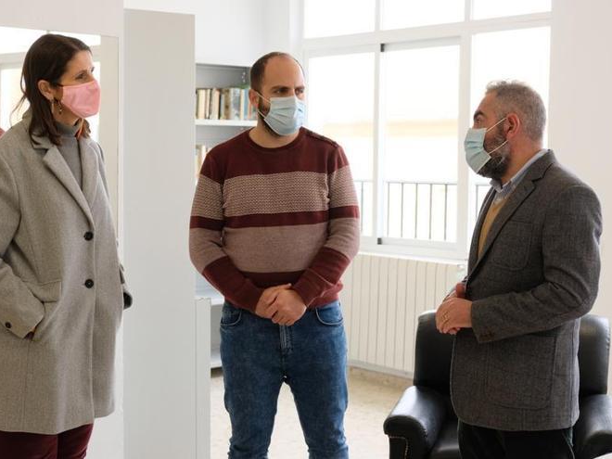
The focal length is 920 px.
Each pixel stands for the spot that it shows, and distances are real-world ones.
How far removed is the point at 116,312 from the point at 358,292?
386 centimetres

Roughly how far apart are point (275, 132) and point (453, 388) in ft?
2.97

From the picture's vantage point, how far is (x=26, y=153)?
223 cm

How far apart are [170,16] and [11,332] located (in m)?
1.70

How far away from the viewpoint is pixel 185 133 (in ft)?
11.7

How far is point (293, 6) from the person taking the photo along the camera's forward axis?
21.8 feet

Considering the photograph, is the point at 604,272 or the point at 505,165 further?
the point at 604,272

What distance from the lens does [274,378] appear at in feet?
8.88

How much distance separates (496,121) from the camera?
244cm

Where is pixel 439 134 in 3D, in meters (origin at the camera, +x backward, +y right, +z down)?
(-6.07, 0.88, -0.62)

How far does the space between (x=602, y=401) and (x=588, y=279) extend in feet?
3.57

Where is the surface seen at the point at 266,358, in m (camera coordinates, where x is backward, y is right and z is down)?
(-2.68, -0.11, 0.38)

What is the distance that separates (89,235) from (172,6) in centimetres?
421

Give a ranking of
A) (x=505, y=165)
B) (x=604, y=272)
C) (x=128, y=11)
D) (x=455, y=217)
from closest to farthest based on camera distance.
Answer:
(x=505, y=165), (x=128, y=11), (x=604, y=272), (x=455, y=217)

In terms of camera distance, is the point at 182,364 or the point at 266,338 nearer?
the point at 266,338

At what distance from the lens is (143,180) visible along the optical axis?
138 inches

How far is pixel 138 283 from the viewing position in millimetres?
3486

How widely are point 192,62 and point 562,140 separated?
237cm

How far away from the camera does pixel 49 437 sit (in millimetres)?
2249

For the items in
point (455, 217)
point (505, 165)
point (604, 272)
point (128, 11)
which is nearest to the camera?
point (505, 165)

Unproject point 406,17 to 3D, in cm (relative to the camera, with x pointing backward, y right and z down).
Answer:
(-619, 67, -142)

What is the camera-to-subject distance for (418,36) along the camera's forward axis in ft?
19.7

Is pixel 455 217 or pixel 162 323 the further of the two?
pixel 455 217
